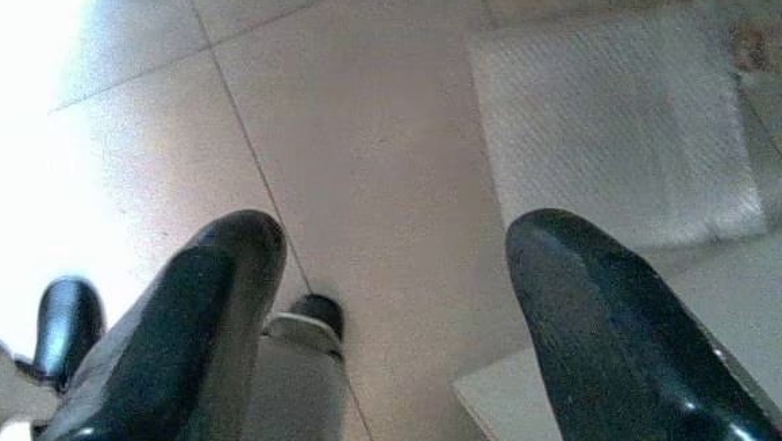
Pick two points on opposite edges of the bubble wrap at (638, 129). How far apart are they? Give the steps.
True size ≈ 32.0 cm
Edge pixels: (489, 152), (739, 115)
Size in pixels = √((739 − 489)² + (152 − 115)²) = 253 px
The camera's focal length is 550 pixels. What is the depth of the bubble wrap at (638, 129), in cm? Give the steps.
Distance from the camera = focal length × true size ÷ size in pixels = 550 × 32.0 ÷ 253 = 69.6 cm
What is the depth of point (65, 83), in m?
0.693
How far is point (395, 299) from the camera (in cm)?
66.2
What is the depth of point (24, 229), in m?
0.663
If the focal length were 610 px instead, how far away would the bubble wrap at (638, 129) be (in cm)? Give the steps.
Distance from the camera = focal length × true size ÷ size in pixels = 610 × 32.0 ÷ 253 = 77.2 cm
